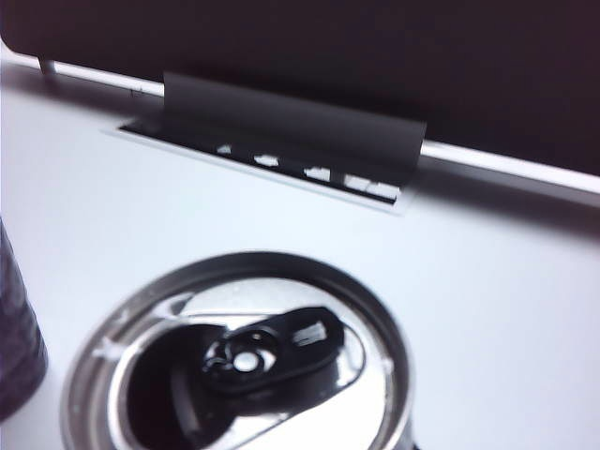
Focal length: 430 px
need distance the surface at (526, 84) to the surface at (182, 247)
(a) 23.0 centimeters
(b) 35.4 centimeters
(b)

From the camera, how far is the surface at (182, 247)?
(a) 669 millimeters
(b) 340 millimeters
(b)

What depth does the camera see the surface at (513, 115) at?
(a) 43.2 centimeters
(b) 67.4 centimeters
(a)

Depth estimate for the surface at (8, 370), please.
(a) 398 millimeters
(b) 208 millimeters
(b)

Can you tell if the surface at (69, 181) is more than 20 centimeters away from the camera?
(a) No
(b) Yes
(b)

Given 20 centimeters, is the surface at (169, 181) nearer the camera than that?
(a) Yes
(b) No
(b)

